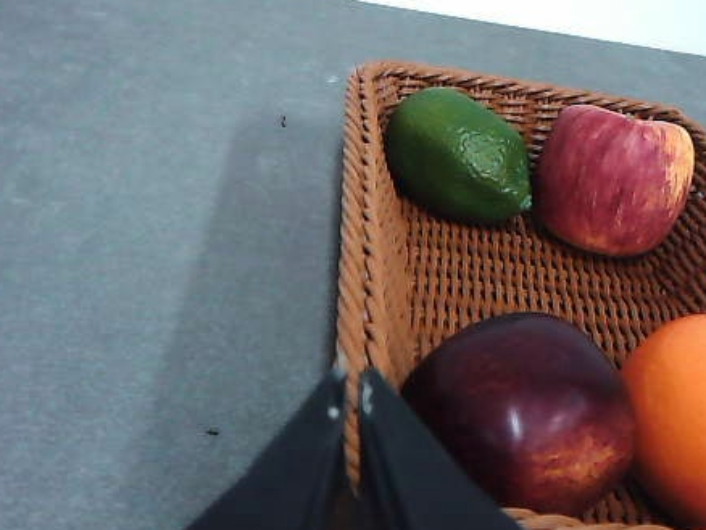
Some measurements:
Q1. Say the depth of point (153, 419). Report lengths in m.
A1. 0.259m

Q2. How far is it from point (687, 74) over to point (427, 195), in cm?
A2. 43.6cm

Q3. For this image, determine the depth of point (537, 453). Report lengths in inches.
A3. 7.8in

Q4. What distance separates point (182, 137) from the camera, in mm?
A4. 421mm

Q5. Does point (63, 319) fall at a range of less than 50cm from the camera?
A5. Yes

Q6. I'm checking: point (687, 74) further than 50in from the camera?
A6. No

